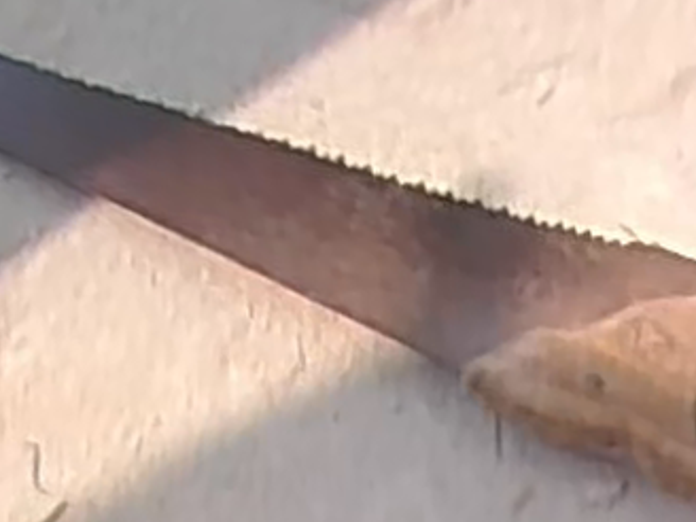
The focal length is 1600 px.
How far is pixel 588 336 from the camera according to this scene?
17.50 inches

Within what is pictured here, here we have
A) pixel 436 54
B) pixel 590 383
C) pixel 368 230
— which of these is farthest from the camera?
pixel 436 54

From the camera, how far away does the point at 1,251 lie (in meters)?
0.493

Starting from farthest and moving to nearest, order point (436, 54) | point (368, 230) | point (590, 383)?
point (436, 54) > point (368, 230) > point (590, 383)

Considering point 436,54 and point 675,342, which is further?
point 436,54

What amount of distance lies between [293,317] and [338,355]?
0.018m

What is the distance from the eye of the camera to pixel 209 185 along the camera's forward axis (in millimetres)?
484

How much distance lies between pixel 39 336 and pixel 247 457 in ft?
0.253

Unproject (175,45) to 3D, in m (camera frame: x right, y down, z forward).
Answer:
(-0.058, -0.072, 0.537)

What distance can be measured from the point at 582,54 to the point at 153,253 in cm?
15.8

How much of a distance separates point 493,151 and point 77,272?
0.137 metres

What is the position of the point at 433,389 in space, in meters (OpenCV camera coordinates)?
(0.025, 0.037, 0.465)

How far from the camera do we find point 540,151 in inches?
20.16

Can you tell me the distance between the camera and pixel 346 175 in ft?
1.634

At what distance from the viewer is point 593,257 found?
0.476 meters

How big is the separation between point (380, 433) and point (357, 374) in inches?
0.84

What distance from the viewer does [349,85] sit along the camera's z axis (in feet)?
1.709

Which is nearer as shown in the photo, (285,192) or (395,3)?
(285,192)

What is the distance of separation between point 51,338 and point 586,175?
175 mm

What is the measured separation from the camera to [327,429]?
0.454 metres

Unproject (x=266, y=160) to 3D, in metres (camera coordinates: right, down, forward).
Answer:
(-0.025, -0.031, 0.498)

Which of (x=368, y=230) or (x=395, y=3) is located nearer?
(x=368, y=230)

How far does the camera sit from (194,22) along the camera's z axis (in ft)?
1.784
